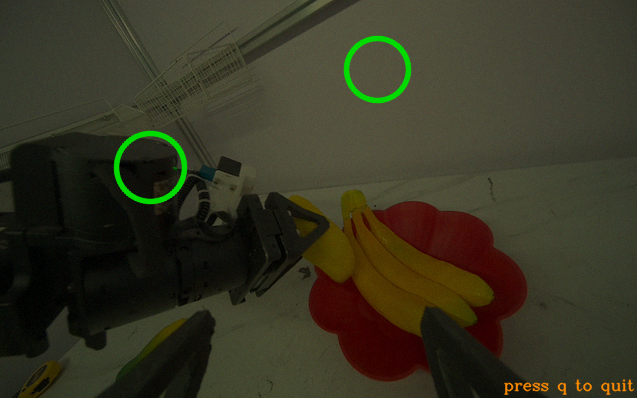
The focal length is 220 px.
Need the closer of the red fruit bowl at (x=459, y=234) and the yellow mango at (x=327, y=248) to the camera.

The yellow mango.

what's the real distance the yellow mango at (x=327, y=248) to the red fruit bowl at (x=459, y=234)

196 millimeters.

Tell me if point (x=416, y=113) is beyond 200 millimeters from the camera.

Yes.

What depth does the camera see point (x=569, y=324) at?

227 millimeters.

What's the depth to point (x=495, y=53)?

374 millimeters.

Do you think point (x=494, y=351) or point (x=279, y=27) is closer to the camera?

Point (x=494, y=351).

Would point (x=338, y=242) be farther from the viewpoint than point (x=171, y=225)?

Yes.

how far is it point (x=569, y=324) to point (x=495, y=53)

376 millimeters.

